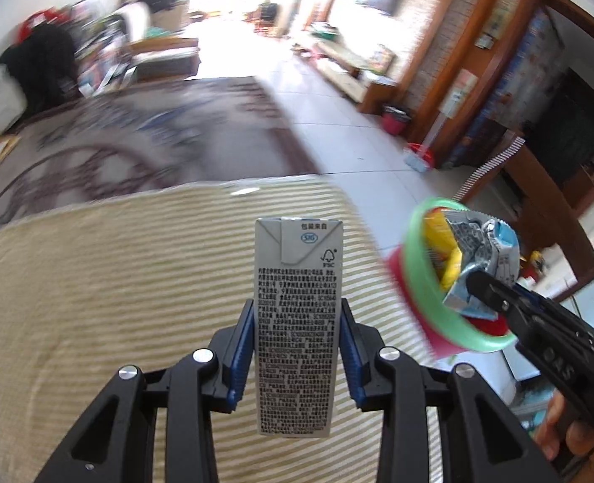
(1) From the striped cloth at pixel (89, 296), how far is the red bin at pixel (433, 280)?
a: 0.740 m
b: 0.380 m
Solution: b
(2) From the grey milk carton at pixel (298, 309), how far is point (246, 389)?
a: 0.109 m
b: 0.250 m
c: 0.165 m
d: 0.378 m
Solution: c
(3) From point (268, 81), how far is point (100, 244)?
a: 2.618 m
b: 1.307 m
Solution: a
